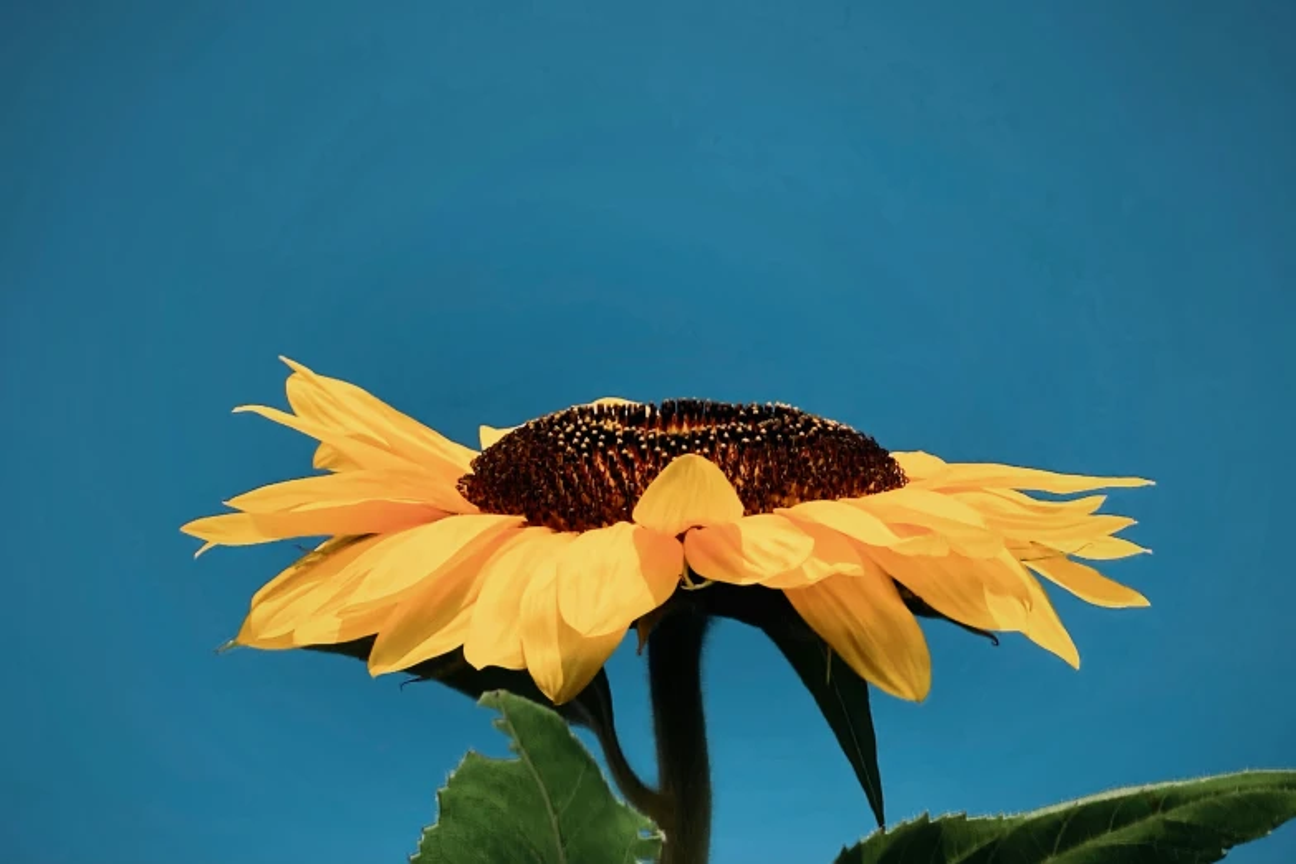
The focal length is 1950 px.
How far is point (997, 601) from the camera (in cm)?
34.5
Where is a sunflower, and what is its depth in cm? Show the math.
Location: (652, 532)
Edge pixels: (189, 525), (1142, 552)
Size in pixels = sqrt((1142 - 189)**2 + (552 - 525)**2) = 953 px
Actual size ~ 17.5 cm
Depth = focal length * actual size / size in pixels = 1950 * 17.5 / 953 = 35.8 cm
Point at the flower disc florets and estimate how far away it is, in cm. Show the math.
Location: (648, 439)
Edge pixels: (459, 482), (886, 452)
Size in pixels = sqrt((886 - 459)**2 + (482 - 452)**2) = 428 px
Actual size ~ 8.7 cm
Depth = focal length * actual size / size in pixels = 1950 * 8.7 / 428 = 39.6 cm
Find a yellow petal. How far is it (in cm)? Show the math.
Location: (313, 522)
Edge pixels: (184, 532), (446, 515)
Size in pixels = sqrt((446 - 184)**2 + (532 - 515)**2) = 263 px
Actual size ~ 5.2 cm
Depth = focal length * actual size / size in pixels = 1950 * 5.2 / 263 = 38.6 cm
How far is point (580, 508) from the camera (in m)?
0.372
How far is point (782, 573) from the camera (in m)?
0.323
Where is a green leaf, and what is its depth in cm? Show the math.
Location: (813, 676)
Edge pixels: (725, 585), (884, 823)
Size in pixels = sqrt((884 - 725)**2 + (823 - 585)**2) = 286 px
Actual size ~ 5.0 cm
Depth = focal length * actual size / size in pixels = 1950 * 5.0 / 286 = 34.1 cm
